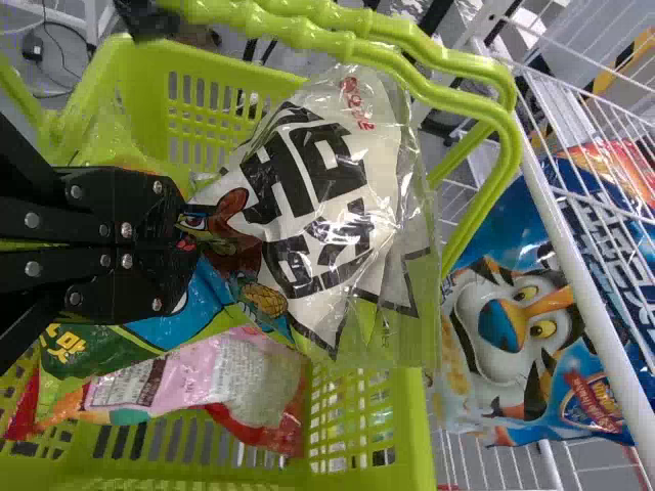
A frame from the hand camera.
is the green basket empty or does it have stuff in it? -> The green basket has some packages in it.
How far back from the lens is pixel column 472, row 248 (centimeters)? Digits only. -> 46.1
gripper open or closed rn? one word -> Closed
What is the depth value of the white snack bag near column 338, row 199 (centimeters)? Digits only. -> 15.5
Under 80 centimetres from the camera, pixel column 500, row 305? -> Yes
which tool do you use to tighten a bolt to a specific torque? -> A torque wrench
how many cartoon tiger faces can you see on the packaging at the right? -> There is one cartoon tiger face.
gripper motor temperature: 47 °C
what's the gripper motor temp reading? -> 47 °C
